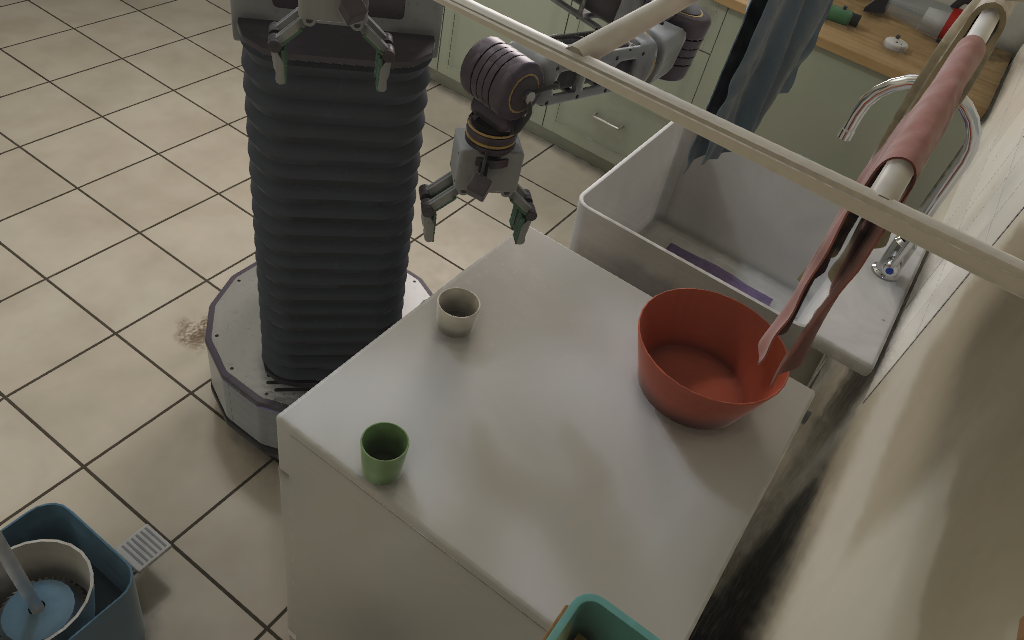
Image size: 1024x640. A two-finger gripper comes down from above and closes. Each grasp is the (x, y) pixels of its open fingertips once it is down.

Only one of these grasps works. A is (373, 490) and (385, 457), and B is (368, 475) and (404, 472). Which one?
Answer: A

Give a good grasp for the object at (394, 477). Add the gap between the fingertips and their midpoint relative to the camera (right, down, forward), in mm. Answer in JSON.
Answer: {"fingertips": [[351, 474], [415, 471]], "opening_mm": 78, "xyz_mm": [-157, 188, 930]}

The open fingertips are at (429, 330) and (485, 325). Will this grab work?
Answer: No

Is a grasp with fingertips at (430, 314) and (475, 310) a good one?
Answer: No

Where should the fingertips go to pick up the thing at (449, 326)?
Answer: [[430, 325], [480, 331]]

